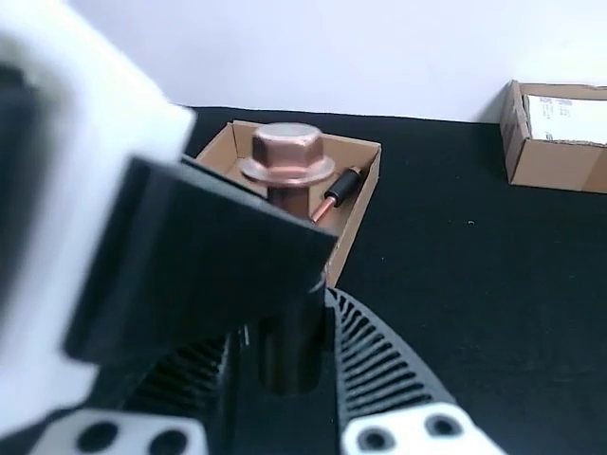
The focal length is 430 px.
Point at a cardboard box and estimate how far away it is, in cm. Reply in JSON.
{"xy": [356, 217], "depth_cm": 36.6}
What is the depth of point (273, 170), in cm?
9.9
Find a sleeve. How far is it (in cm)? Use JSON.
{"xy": [289, 354], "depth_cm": 12.0}
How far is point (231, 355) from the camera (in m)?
0.103
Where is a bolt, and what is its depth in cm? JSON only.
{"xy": [284, 157], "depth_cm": 9.8}
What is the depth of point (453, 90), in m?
0.466
